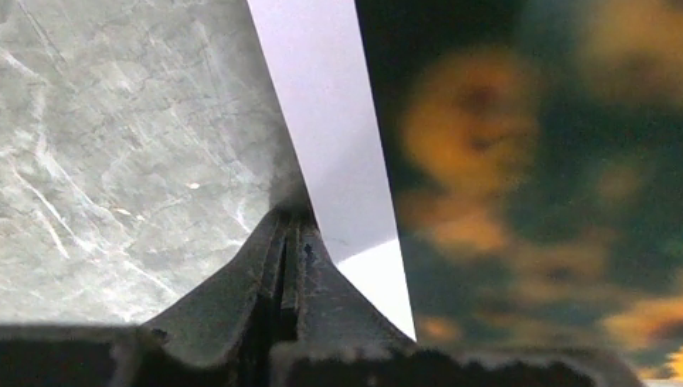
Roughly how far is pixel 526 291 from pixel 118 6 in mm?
107

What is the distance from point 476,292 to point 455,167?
4.5 centimetres

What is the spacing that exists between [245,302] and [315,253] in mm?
26

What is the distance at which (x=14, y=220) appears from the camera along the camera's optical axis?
0.17 m

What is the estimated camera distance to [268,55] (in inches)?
3.97

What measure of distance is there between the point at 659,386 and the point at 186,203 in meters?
0.14

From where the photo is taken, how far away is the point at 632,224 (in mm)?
122

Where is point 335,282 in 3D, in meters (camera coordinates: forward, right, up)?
(0.099, -0.001, -0.014)

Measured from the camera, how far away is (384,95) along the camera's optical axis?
10.4 centimetres

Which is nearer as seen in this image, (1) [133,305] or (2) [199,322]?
(2) [199,322]

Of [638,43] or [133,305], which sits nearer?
[638,43]

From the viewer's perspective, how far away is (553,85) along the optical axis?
0.10 meters

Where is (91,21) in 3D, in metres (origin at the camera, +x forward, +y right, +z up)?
(0.107, -0.045, 0.031)

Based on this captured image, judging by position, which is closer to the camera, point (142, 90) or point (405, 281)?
point (142, 90)

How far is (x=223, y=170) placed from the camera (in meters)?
0.14

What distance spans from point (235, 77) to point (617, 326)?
0.11m

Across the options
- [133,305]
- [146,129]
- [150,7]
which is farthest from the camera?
[133,305]

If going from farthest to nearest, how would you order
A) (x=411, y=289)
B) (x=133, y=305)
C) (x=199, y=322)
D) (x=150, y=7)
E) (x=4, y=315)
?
(x=4, y=315)
(x=133, y=305)
(x=411, y=289)
(x=150, y=7)
(x=199, y=322)

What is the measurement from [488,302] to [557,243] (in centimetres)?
2.8

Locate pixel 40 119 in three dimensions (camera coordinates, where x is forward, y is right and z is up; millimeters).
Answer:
(131, -67, 16)

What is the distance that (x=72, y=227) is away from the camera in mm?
168

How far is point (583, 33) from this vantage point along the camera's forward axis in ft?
0.29

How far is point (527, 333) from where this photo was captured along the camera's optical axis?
160 millimetres
